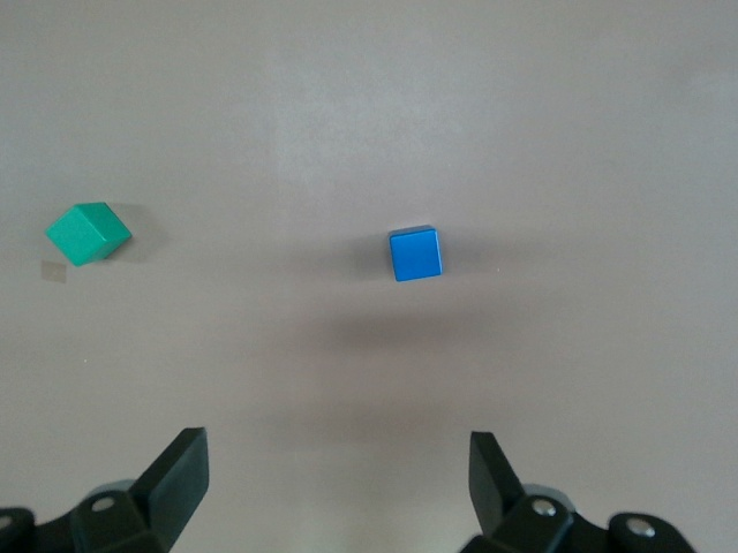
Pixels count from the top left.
[INFO] the spot at pixel 181,45 depth estimate: 47.0 centimetres
[INFO] the spot at pixel 386,286 depth estimate: 52.3 centimetres
[INFO] Distance (the spot at pixel 547,469, the spot at pixel 579,130): 41.8 centimetres
[INFO] additional distance the spot at pixel 547,469 beyond the spot at pixel 579,130: 9.3 centimetres
